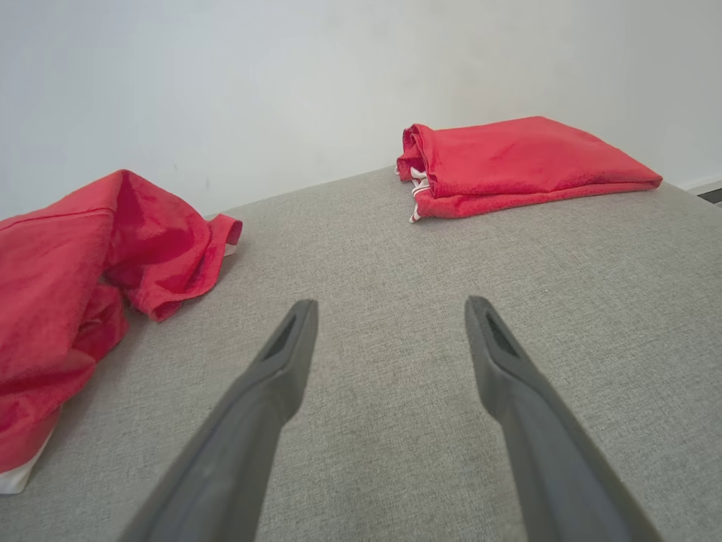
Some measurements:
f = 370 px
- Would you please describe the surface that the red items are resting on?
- They are resting on a plain grey surface with a fabric-like texture.
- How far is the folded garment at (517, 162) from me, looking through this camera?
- Roughly 328 millimetres.
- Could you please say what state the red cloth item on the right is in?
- It is folded and lying fairly flat.
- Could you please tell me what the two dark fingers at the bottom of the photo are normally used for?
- They are normally used for gripping and picking up objects.
